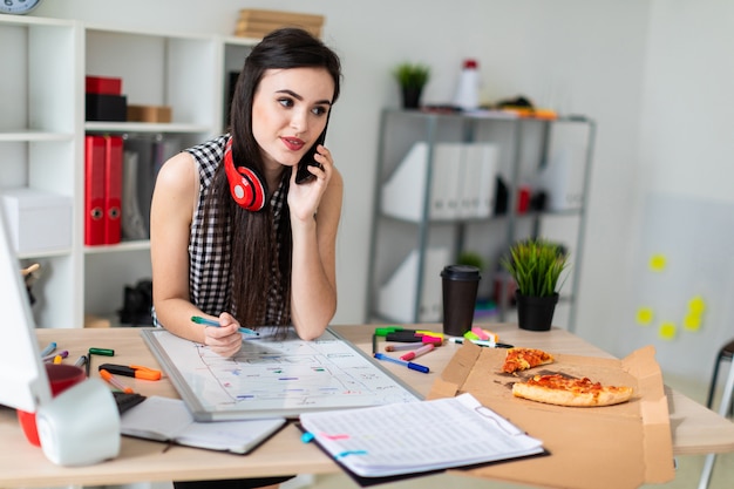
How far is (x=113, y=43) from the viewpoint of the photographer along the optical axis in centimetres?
305

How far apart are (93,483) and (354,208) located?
2758 mm

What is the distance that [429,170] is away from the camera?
3590 mm

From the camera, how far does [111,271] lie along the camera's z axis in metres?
3.18

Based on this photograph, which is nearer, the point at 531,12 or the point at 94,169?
the point at 94,169

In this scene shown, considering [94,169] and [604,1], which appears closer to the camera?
[94,169]

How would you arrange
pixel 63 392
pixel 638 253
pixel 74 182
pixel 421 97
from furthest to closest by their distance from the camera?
pixel 638 253, pixel 421 97, pixel 74 182, pixel 63 392

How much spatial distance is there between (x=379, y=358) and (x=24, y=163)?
71.8 inches

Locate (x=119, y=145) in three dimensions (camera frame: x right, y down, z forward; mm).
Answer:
(-816, -324, 2807)

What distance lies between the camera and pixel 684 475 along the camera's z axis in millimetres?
3172

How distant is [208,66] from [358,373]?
1785 mm

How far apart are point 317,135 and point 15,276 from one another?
0.82 meters

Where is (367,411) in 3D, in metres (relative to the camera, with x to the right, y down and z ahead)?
(0.00, 0.27, 1.36)

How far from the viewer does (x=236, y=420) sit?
51.5 inches

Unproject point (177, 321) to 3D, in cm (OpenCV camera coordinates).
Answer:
(-39, 16, 175)

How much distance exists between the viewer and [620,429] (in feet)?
4.54

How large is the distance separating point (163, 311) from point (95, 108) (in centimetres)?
123

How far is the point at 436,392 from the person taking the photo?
149cm

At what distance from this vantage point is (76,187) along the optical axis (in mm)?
2748

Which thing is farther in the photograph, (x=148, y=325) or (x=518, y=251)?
(x=148, y=325)

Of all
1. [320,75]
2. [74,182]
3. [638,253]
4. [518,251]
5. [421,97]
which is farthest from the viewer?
[638,253]

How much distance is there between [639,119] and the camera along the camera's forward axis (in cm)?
471

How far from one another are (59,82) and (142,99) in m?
0.43
